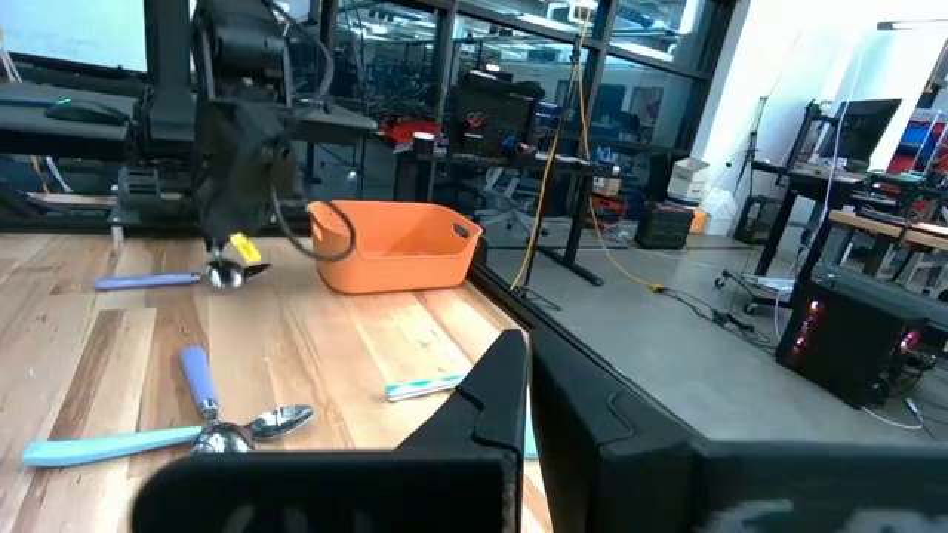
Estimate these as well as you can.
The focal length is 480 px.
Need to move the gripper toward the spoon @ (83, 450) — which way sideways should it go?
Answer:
Left.
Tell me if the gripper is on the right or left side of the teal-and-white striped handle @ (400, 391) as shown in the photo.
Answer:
Right.
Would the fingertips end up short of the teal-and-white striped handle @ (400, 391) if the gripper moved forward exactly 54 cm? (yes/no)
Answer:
No.
